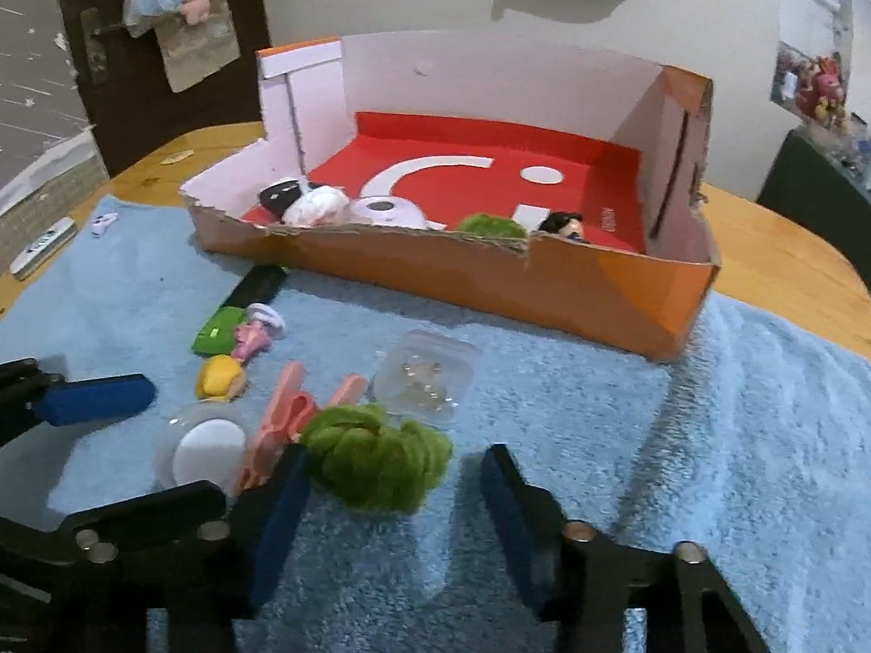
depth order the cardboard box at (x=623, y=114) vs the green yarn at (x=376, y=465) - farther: The cardboard box
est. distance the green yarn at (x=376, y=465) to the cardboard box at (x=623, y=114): 304 mm
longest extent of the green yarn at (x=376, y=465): 43 mm
